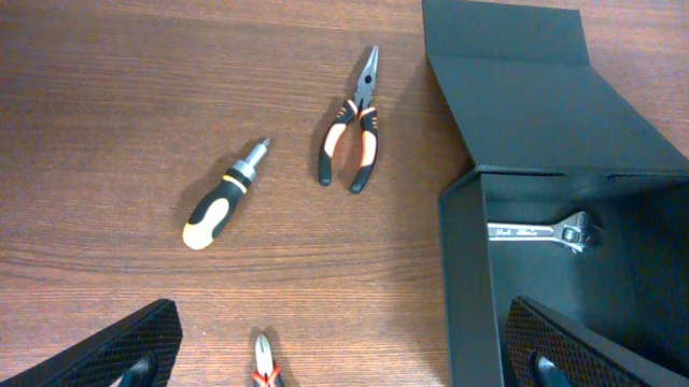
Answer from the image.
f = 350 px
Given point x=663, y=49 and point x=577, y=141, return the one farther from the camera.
That would be point x=663, y=49.

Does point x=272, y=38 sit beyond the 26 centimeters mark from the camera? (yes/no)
Yes.

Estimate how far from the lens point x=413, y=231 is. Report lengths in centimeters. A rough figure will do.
That's 34 centimeters.

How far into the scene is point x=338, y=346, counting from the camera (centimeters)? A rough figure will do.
Maybe 31 centimeters.

